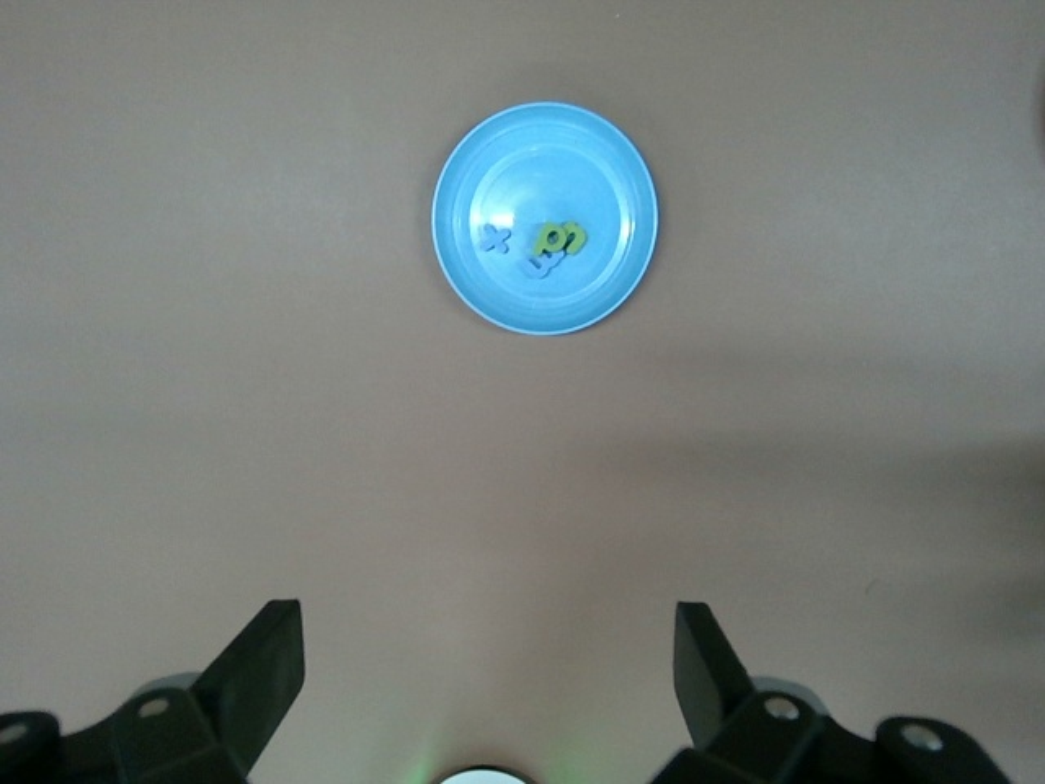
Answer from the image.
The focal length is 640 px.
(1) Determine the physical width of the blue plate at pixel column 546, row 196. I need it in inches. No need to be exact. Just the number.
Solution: 8
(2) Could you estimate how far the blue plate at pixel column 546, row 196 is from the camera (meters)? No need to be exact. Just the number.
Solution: 0.57
